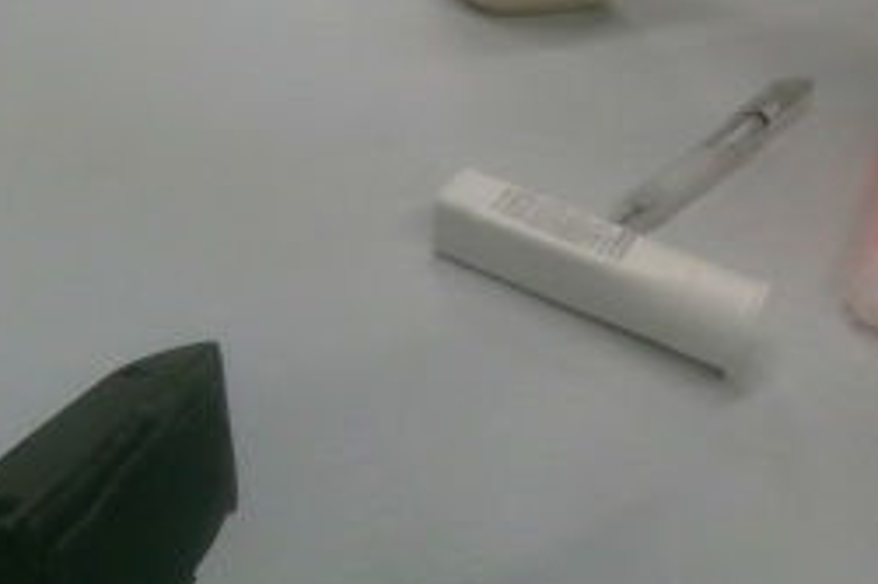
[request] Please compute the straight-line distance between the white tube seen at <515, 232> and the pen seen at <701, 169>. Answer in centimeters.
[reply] About 9.5 centimeters.
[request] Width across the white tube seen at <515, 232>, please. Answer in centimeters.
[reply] Probably around 2.4 centimeters.
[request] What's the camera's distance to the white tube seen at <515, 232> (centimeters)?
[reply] That's 19.8 centimeters.
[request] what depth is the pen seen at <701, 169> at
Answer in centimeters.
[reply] The camera is 26.1 centimeters from the pen seen at <701, 169>.
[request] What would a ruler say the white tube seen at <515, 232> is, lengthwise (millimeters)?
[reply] My estimate is 86 millimeters.
